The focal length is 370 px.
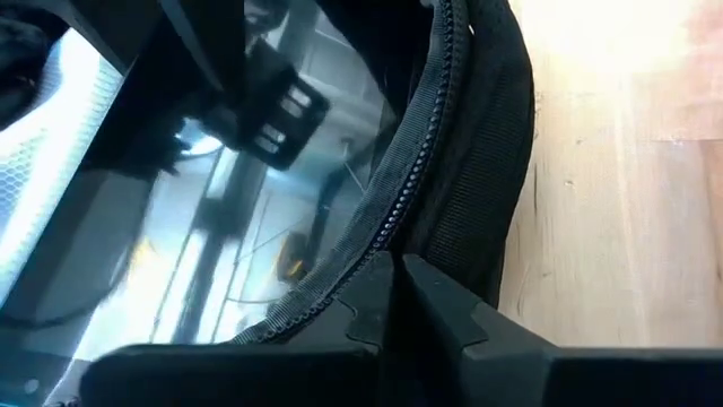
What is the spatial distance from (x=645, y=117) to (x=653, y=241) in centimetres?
4.5

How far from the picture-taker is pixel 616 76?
13.5 cm

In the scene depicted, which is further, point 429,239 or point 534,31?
point 534,31

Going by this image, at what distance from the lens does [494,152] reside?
11.4cm

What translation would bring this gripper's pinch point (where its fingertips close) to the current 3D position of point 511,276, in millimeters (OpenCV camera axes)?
(40, 5, 15)

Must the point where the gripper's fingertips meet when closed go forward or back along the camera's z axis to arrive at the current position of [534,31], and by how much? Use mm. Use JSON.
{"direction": "forward", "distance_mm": 46}

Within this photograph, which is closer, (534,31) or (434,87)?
(434,87)

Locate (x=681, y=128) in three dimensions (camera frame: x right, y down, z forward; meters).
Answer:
(0.106, -0.026, 0.121)

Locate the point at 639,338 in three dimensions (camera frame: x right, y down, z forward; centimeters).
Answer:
(7.9, 3.8, 10.4)

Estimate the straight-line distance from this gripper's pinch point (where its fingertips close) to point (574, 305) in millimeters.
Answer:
57

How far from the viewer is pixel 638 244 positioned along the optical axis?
0.371 ft

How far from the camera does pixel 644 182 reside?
119 millimetres

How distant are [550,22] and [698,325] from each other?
4.92 inches

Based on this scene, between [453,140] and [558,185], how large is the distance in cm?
4.7

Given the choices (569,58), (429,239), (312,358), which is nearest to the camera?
(312,358)

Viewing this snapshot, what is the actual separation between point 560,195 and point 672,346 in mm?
53

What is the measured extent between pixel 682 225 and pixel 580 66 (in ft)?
0.23

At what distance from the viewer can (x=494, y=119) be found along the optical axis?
0.12m

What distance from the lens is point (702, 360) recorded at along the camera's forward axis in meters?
0.04

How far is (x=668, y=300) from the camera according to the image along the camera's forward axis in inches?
4.14

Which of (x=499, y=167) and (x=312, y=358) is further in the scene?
(x=499, y=167)

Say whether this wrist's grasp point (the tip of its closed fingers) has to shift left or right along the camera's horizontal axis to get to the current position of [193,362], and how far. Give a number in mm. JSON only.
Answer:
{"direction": "left", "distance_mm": 26}

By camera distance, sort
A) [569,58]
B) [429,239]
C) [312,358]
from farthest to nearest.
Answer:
[569,58], [429,239], [312,358]

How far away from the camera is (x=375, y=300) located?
0.07 metres

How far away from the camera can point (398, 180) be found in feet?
0.35

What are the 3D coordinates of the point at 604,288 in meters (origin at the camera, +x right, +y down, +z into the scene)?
(0.074, 0.025, 0.112)
